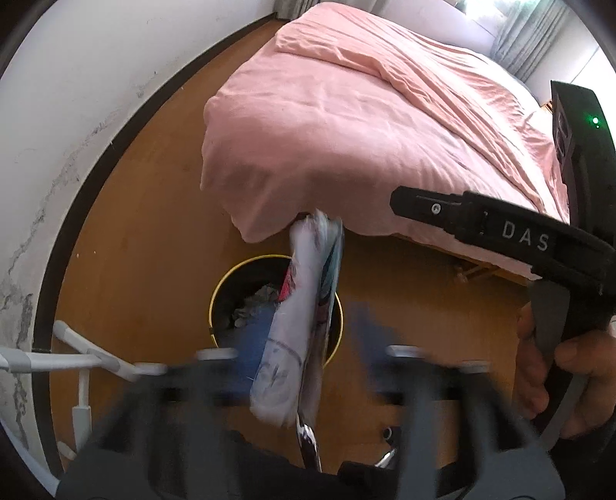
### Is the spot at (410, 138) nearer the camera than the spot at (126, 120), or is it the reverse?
spot at (410, 138)

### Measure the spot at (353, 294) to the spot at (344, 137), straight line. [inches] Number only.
19.3

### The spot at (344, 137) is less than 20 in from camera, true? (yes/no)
Yes

